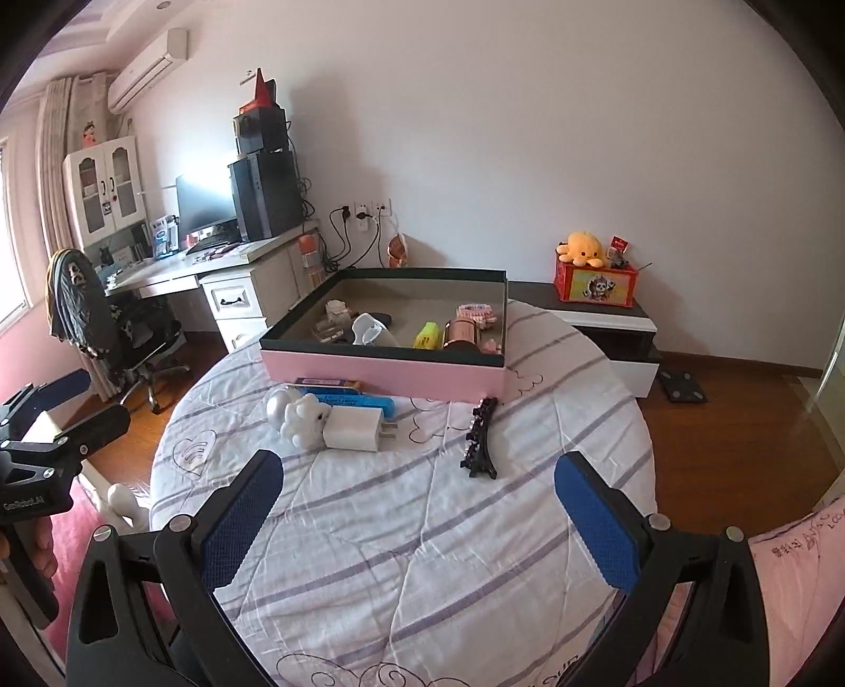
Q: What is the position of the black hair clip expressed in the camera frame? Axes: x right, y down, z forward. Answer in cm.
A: (5.6, 6.6, 27.2)
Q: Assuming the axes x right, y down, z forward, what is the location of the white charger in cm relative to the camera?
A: (-5.6, 6.2, 28.3)
